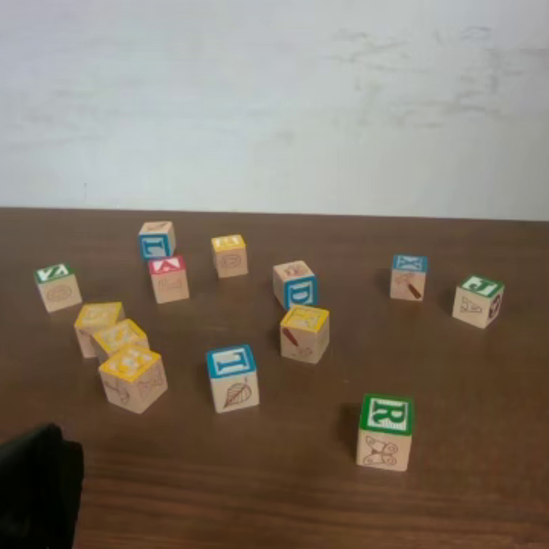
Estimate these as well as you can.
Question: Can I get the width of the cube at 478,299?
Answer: 37 mm

